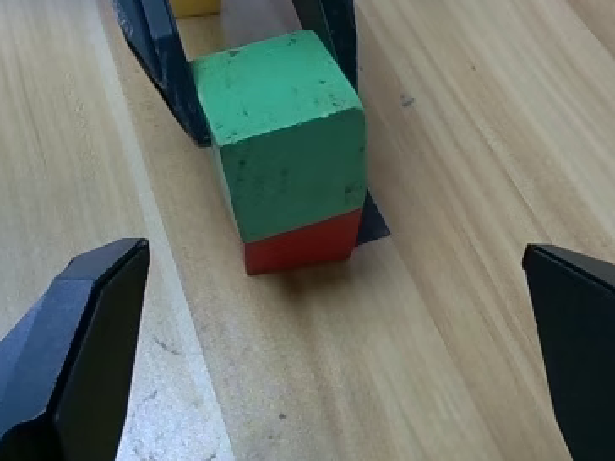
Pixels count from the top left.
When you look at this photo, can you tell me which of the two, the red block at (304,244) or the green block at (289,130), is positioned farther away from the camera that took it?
The red block
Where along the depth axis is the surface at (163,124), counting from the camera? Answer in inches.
Approximately 11.0 in
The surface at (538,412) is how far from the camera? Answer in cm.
Approximately 22.1 cm
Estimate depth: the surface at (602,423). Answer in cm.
Approximately 10.2 cm
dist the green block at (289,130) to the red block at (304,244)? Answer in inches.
Approximately 2.6 in
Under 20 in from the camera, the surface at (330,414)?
Yes
